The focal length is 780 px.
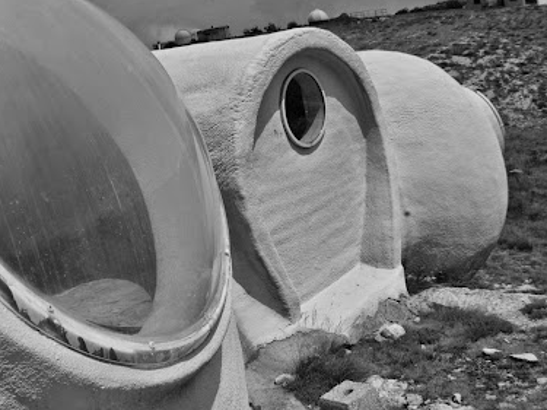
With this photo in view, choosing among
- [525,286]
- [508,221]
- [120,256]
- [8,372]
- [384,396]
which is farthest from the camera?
[508,221]

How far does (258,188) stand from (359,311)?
1.61 meters

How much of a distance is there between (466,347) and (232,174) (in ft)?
7.99

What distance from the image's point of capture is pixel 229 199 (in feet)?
20.2

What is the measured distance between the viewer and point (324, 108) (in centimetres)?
720

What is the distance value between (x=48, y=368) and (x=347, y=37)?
30.1 m

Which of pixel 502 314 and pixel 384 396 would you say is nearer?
pixel 384 396

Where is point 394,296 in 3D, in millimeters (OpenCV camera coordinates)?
(1169, 893, 7642)

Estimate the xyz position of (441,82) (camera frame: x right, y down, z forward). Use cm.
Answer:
(179, -131, 852)

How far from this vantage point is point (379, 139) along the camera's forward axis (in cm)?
776

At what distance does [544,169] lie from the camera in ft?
47.9

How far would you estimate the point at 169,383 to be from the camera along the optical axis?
3.26m

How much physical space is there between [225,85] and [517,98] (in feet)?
59.1

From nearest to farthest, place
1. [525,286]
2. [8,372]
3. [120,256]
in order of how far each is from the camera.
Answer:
1. [8,372]
2. [120,256]
3. [525,286]

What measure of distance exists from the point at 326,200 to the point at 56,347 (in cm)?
469

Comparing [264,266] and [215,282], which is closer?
[215,282]

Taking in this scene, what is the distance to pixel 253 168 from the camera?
6313 millimetres

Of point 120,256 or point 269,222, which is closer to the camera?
point 120,256

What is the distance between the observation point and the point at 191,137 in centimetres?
429

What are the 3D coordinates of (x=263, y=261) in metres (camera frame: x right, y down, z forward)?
(-0.08, 0.46, 6.33)

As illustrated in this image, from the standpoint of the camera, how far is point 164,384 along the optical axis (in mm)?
3233

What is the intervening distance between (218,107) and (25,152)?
10.3ft

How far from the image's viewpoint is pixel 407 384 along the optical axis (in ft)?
19.3
